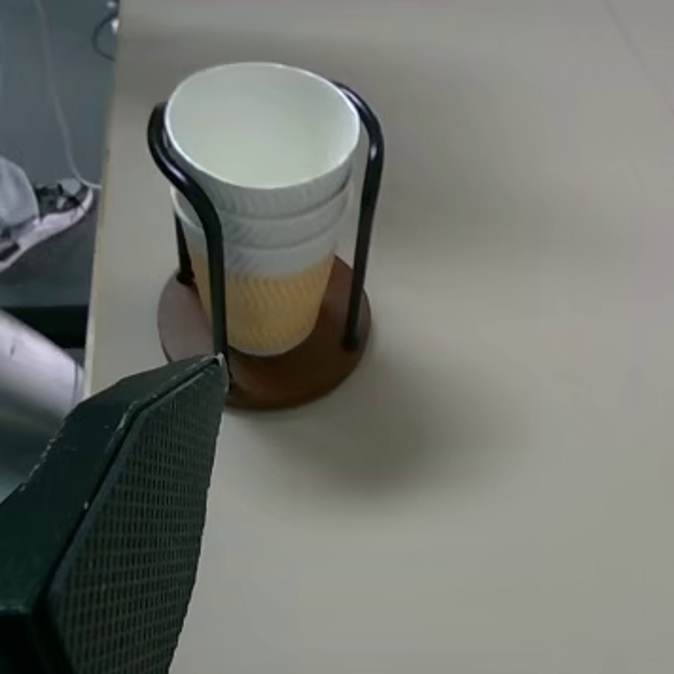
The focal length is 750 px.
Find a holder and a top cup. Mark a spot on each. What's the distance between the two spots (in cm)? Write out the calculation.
Holder: pixel (264, 383), depth ≈ 34.6 cm
Top cup: pixel (264, 133), depth ≈ 28.8 cm
Difference in the image plane ≈ 10.3 cm
Depth difference = 34.6 − 28.8 = 5.8 cm
Total distance = √(difference in the image plane² + depth difference²) = √(10.3² + 5.8²) = 11.8 cm
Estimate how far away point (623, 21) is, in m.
0.61
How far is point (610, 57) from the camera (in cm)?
57.7
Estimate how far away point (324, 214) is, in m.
0.29
